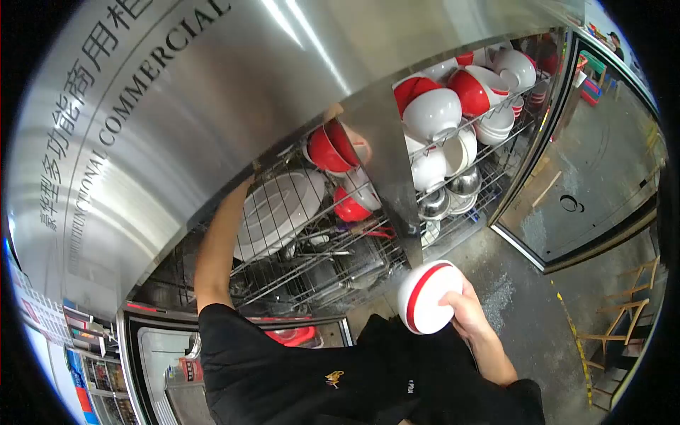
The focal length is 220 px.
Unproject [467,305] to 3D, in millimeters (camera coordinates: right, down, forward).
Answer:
(198, 141, 277)

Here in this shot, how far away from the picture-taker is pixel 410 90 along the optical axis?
1.120 ft

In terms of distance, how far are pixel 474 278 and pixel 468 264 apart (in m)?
0.112

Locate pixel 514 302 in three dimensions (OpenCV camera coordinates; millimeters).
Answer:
(1178, 595, 1038)

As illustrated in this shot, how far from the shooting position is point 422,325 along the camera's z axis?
0.307 m

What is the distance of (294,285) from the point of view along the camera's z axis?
1025 mm

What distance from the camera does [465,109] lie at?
1.206 feet

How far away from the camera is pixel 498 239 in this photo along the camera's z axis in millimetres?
1240

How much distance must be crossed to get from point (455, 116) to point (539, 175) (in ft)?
5.471

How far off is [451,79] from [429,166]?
20.7cm

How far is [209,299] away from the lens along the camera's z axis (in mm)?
291

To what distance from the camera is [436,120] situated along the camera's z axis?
333mm

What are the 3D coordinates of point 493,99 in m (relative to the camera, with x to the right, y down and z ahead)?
(0.298, -0.225, 0.301)

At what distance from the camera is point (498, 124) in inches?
18.35

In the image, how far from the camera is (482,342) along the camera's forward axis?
0.269 m
